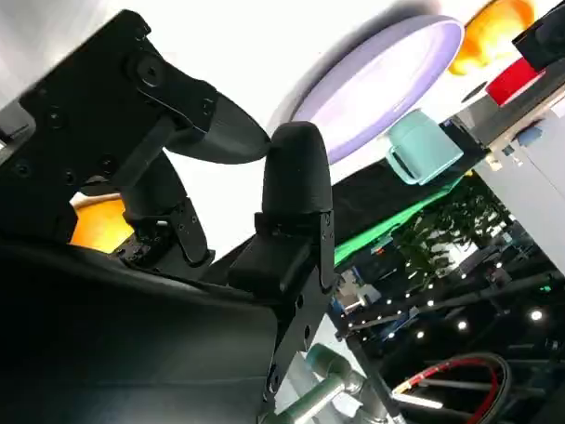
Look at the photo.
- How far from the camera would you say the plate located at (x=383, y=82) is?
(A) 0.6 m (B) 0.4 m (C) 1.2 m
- (B)
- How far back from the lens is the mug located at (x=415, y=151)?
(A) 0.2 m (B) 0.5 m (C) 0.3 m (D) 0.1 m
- (B)
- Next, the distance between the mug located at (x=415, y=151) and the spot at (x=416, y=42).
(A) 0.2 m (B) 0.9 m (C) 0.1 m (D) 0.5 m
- (A)
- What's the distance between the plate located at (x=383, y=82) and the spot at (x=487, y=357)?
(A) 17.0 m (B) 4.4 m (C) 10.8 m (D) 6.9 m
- (B)
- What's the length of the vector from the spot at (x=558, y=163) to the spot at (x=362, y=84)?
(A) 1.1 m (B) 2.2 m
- (B)
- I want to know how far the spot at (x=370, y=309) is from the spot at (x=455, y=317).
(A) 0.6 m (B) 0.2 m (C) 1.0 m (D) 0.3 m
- (C)
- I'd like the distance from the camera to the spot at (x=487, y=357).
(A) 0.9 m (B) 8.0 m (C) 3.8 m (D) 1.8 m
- (C)
